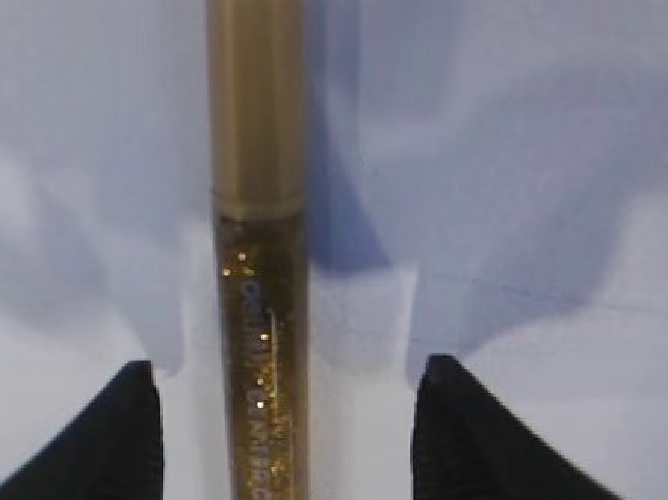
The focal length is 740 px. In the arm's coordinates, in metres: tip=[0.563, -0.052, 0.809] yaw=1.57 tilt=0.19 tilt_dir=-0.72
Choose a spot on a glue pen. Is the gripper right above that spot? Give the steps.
Glue pen: pixel (260, 328)
Going straight down, the gripper lands at: (283, 378)
Error right in the image ≈ -0.004 m
Error up in the image ≈ 0.011 m
Image right, in the arm's axes = (cos(yaw), sin(yaw)) = (cos(1.57), sin(1.57)) = (0.001, 1.000)
Image up, in the arm's axes = (-sin(yaw), cos(yaw)) = (-1.000, 0.001)
Move = error right · image right + error up · image up = -0.004 · (0.001, 1.000) + 0.011 · (-1.000, 0.001) = (-0.011, -0.004) m
New position = tip + move = (0.563, -0.052) + (-0.011, -0.004) = (0.552, -0.056) m
Distance to move = √((-0.011)² + (-0.004)²) = 0.012 m
Lined up (within 0.02 m)? 0.012 < 0.02, so yes
